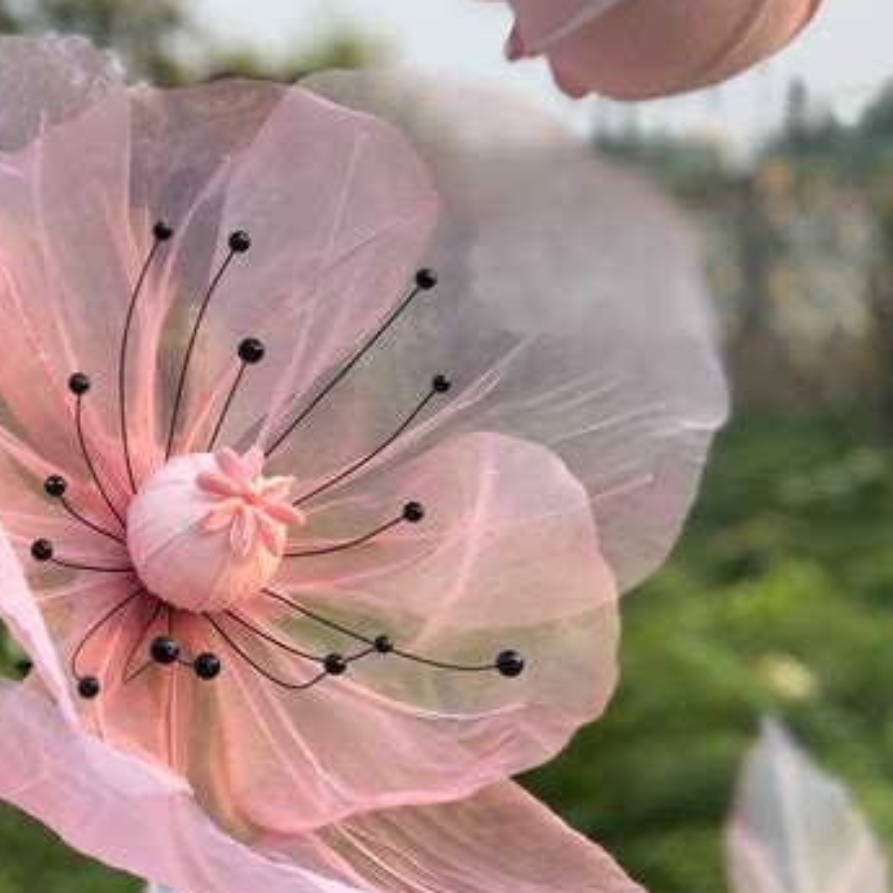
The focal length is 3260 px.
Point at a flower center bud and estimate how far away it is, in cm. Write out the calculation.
Location: (210, 529)
Edges: (138, 575), (291, 477)
Apparent size = √((291 - 138)² + (575 - 477)²) = 182 px
Actual size ≈ 7.4 cm
Distance from the camera = focal length × actual size / apparent size = 3260 × 7.4 / 182 = 132.5 cm
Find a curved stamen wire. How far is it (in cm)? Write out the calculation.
Location: (125, 342)
Edges: (130, 490), (156, 223)
Apparent size = √((156 - 130)² + (490 - 223)²) = 268 px
Actual size ≈ 11.3 cm
Distance from the camera = focal length × actual size / apparent size = 3260 × 11.3 / 268 = 137.5 cm
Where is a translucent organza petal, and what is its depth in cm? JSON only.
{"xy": [345, 870], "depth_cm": 129.7}
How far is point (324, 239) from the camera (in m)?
1.374
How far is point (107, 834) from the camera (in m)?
1.210
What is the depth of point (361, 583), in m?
1.396
